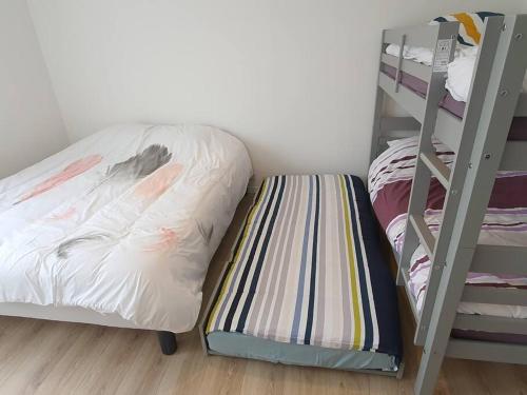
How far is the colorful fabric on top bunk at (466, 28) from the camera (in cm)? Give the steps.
Edge pixels: (432, 19), (503, 16)
Actual size ≈ 37.8 cm
Size in the image = √((503 - 432)² + (19 - 16)²) = 71 px
Focal length ≈ 320 px
Distance from the camera = focal length × actual size / size in the image = 320 × 37.8 / 71 = 170.4 cm
